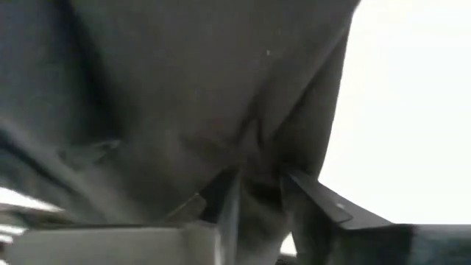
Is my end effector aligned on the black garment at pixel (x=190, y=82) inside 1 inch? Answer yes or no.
No
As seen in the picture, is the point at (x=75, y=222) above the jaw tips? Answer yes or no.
No
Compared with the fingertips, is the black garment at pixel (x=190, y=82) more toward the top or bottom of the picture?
Top
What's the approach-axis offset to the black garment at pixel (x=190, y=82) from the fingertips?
Approx. 0.6 centimetres
